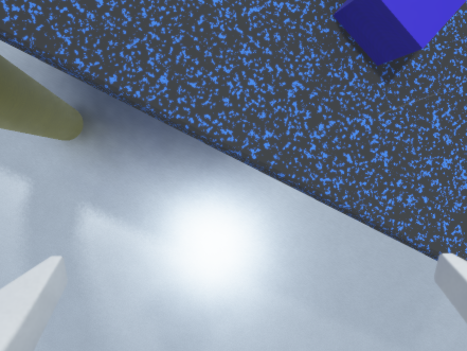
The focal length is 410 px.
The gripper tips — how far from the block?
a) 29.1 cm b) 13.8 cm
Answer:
b
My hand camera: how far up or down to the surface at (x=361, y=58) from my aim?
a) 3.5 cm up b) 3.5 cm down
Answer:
a
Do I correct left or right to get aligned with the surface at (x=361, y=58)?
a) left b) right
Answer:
b
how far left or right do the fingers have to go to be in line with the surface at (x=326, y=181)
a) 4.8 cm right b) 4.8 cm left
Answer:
a
